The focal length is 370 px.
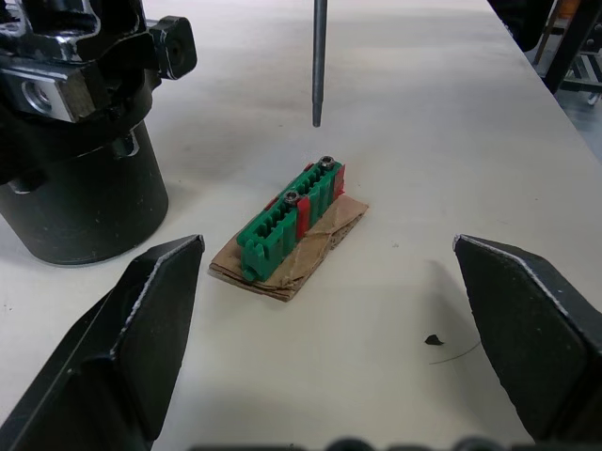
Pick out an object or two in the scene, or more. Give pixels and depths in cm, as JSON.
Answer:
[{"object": "green block", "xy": [291, 217], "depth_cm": 10.6}]

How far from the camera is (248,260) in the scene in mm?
101

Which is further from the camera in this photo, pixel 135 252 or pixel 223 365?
pixel 135 252

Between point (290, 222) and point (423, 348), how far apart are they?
0.048 metres

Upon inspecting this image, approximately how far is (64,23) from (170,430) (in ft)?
0.286

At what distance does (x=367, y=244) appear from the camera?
0.393 ft

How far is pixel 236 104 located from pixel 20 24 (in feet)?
0.402

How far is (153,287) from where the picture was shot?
6.9 centimetres

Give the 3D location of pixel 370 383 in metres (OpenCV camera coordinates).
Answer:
(0.017, 0.038, 0.087)

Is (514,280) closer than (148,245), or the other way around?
(514,280)

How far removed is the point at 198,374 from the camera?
0.088 metres

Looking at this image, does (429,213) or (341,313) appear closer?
(341,313)

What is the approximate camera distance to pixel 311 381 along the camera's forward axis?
8.7 cm

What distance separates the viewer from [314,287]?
0.108 m

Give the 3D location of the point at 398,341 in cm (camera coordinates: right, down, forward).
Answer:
(2.5, 3.0, 9.5)

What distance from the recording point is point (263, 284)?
104 millimetres

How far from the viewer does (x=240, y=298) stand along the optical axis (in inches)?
4.14

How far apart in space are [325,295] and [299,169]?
6.1 cm
